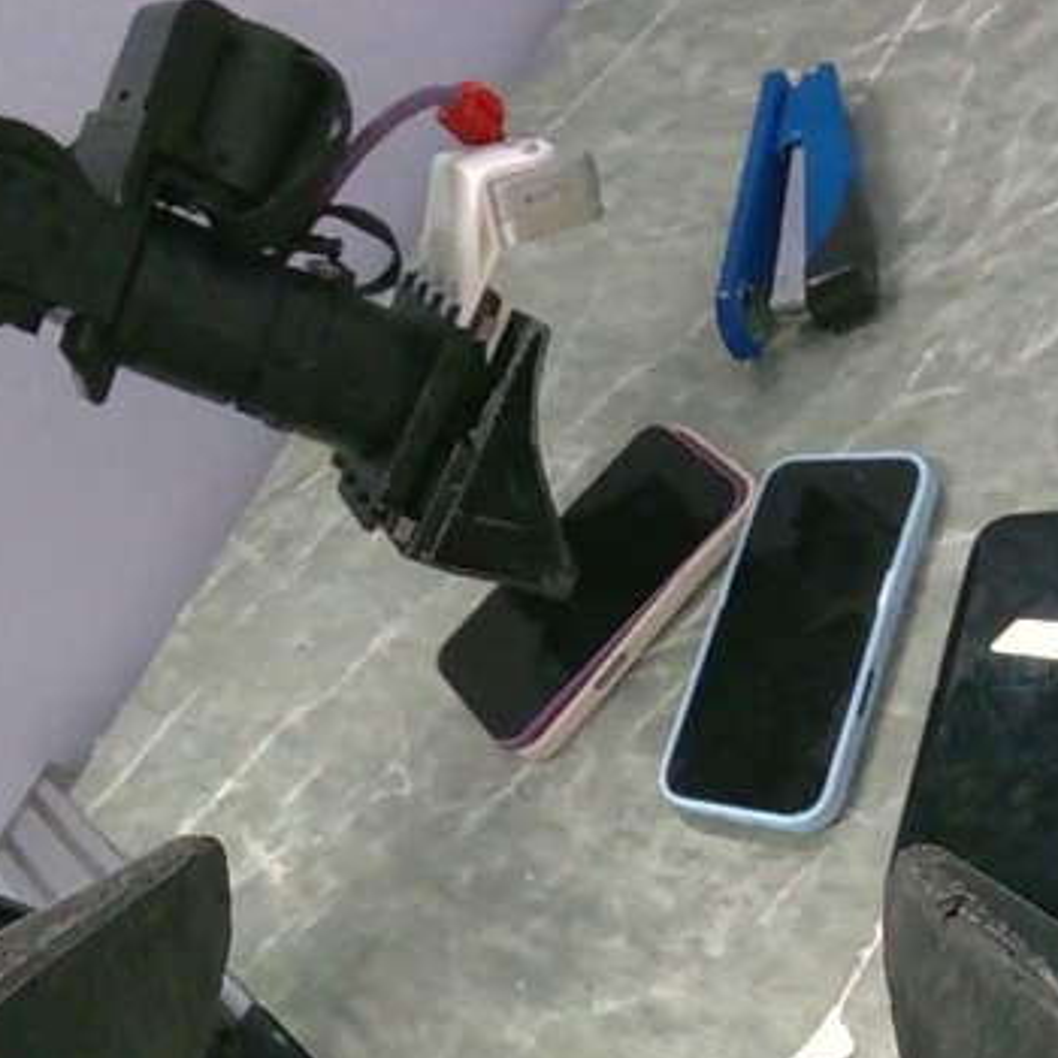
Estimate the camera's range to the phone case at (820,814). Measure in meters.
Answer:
0.456
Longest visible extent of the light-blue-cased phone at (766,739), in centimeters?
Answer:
15.4
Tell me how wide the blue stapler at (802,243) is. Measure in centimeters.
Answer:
5.7
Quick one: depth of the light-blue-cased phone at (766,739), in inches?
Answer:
18.9
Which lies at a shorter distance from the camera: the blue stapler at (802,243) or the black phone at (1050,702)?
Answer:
black phone
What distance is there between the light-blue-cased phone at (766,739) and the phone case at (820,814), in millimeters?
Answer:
39
